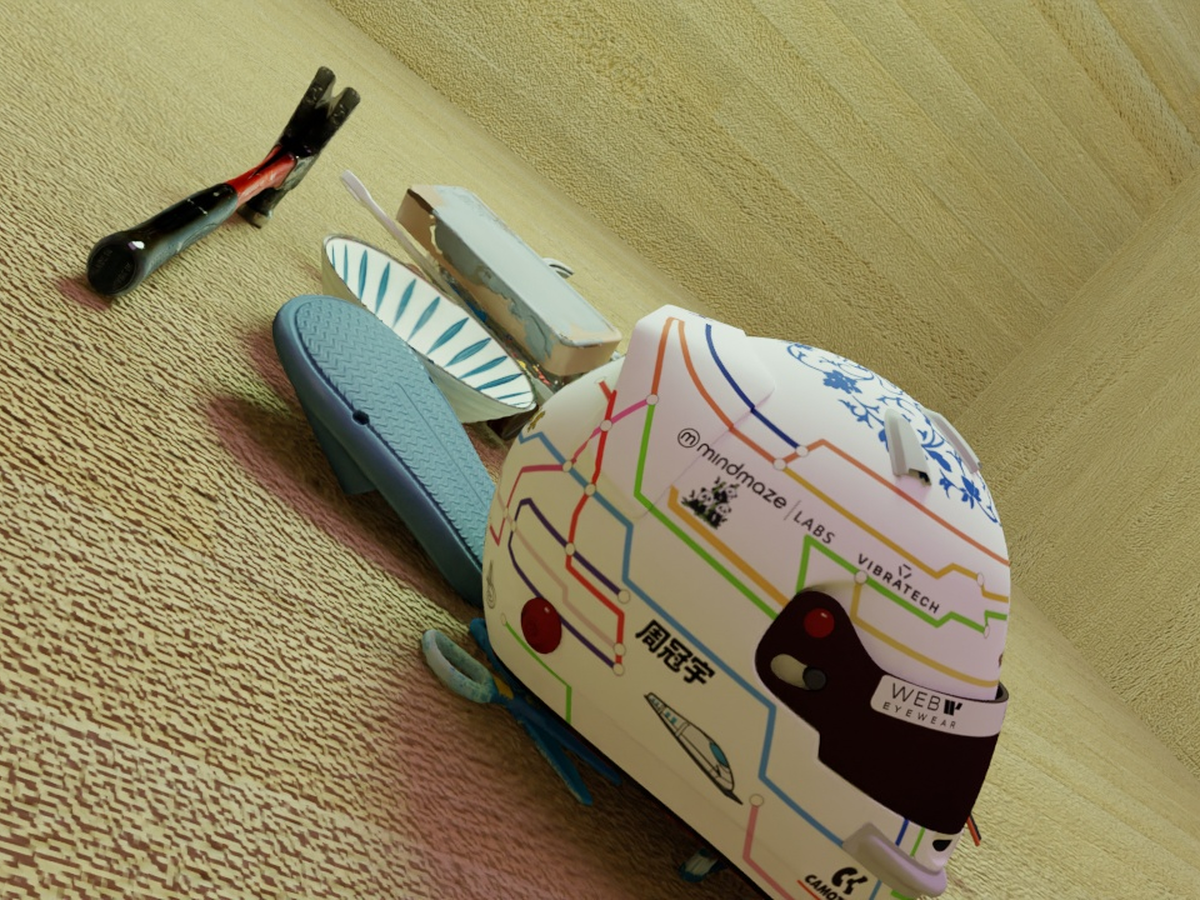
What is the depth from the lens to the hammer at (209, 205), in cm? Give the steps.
Edge pixels: (102, 295), (358, 94)
True span parallel to the image plane ≈ 21.5 cm
Apparent span = sqrt((358 - 102)^2 + (295 - 94)^2) = 325 px
Focal length ≈ 1150 px
Depth = focal length * true span / apparent span = 1150 * 21.5 / 325 = 76.1 cm
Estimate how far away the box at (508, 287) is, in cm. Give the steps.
Edge pixels: (416, 185), (595, 368)
True span parallel to the image plane ≈ 21.1 cm
Apparent span = sqrt((595 - 416)^2 + (368 - 185)^2) = 256 px
Depth = focal length * true span / apparent span = 1150 * 21.1 / 256 = 94.8 cm
